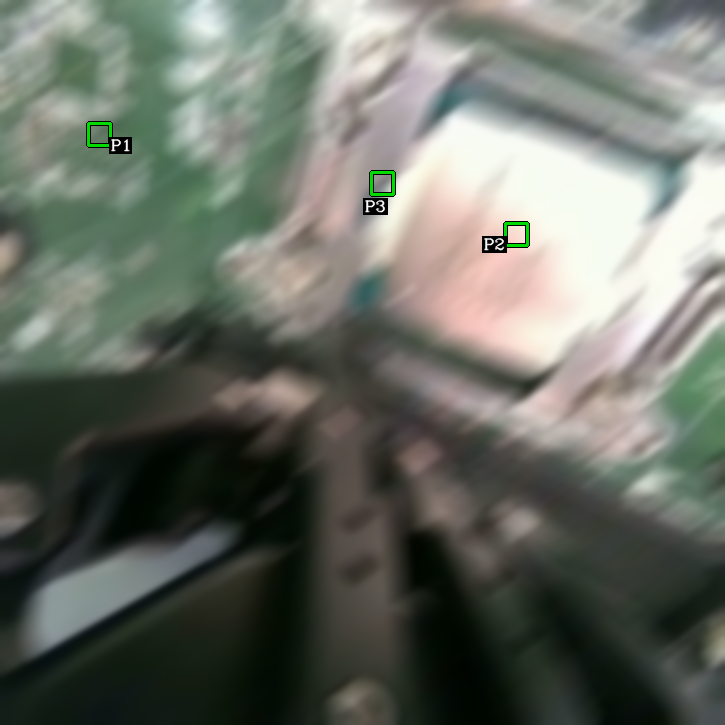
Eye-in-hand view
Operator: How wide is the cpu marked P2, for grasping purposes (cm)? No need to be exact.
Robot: 4
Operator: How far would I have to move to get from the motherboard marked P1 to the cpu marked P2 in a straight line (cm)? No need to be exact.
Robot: 9
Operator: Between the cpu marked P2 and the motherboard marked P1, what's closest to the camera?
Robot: cpu
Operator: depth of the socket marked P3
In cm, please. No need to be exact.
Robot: 13
